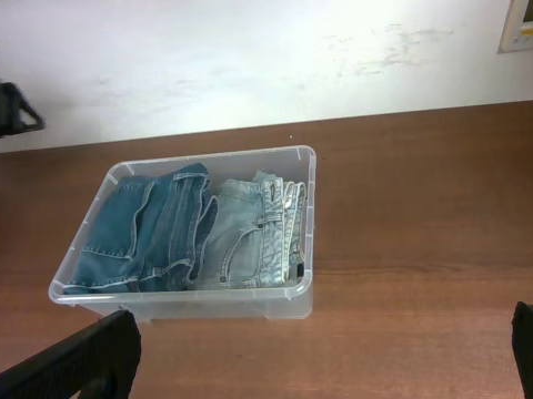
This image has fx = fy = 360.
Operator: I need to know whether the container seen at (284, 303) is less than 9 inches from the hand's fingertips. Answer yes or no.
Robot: No
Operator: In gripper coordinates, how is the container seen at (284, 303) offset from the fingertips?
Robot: Left 1.5 inches; down 10.7 inches; forward 12.8 inches
